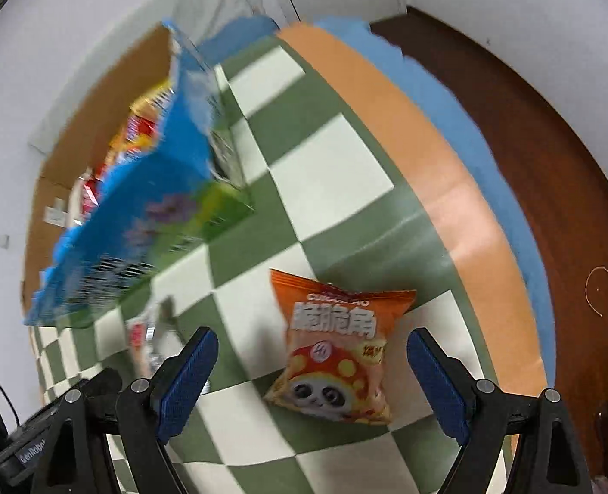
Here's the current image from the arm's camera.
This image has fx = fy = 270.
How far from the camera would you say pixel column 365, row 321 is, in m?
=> 0.147 metres, roughly.
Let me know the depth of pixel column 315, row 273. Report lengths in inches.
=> I'd estimate 7.0 inches.
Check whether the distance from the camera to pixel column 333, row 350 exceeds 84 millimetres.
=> Yes.
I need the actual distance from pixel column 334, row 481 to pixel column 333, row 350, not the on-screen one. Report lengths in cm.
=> ~12.4 centimetres
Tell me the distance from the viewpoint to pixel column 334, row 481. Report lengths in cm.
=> It's roughly 14.7 centimetres from the lens.
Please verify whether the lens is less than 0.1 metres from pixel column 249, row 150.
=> No.
